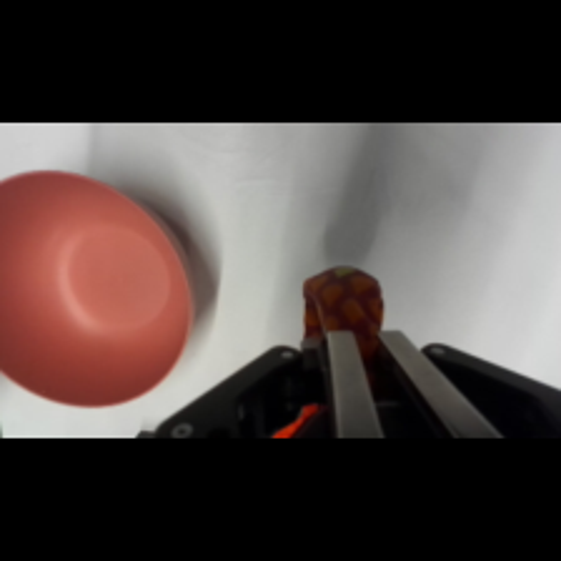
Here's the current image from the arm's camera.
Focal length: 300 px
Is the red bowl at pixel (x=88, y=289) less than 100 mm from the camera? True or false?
false
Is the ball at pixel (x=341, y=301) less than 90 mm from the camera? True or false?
false
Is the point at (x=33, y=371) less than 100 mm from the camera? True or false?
false
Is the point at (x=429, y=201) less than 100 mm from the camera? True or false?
false
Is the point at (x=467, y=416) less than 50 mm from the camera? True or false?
false
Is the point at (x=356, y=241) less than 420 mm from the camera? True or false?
true
